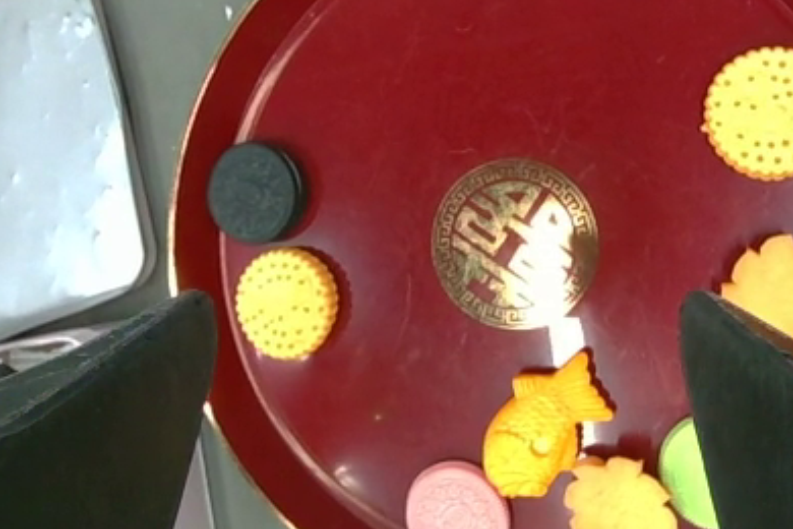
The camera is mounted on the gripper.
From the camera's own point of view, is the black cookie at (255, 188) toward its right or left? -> Left.
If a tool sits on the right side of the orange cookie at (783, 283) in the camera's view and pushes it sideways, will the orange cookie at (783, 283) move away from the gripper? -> No.
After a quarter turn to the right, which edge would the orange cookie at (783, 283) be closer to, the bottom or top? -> Bottom.
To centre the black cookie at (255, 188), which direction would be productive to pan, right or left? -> Left.
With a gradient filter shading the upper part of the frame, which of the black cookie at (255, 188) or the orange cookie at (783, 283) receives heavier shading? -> The black cookie.
